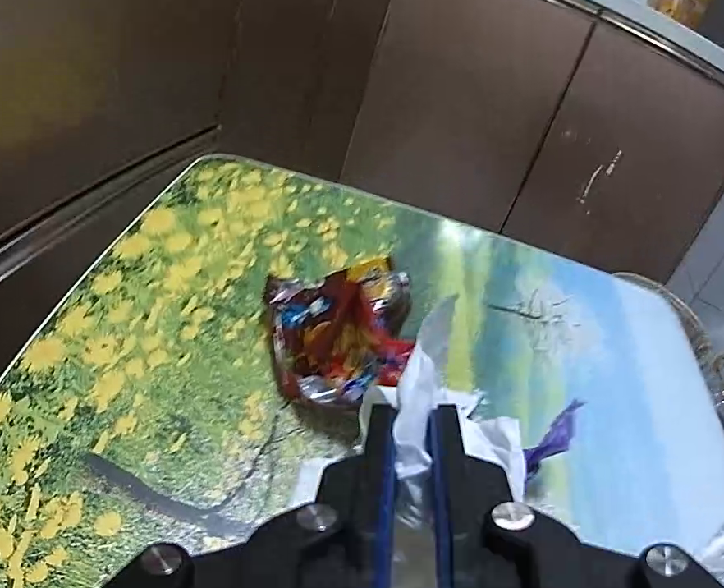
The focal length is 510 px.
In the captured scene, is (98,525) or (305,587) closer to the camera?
(305,587)

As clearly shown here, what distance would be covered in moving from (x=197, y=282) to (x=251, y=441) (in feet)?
0.485

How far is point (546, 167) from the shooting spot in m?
1.111

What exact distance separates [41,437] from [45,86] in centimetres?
30.4

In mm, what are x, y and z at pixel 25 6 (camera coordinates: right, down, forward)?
(-280, -227, 290)

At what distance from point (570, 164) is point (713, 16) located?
81.7 cm

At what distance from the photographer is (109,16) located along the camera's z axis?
0.386m

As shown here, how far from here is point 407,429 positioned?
0.122 m

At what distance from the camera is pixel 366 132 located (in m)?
1.239

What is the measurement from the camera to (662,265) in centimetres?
111.8

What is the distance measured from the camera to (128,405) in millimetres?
286

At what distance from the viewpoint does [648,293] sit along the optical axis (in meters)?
0.545

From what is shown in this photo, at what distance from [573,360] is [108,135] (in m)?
0.520

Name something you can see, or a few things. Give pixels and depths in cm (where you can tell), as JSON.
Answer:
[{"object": "purple scrap", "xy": [550, 436], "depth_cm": 28.7}, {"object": "white tissue", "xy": [419, 391]}, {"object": "worktop", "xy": [111, 358], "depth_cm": 30.8}, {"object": "red snack wrapper", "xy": [336, 337], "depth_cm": 30.0}]

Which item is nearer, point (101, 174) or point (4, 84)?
point (4, 84)

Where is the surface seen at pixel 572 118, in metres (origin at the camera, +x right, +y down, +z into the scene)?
(0.472, -0.401, 1.026)

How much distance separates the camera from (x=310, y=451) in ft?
0.972

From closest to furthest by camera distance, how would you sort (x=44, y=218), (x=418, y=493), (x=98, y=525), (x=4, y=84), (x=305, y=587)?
(x=305, y=587) → (x=418, y=493) → (x=98, y=525) → (x=4, y=84) → (x=44, y=218)
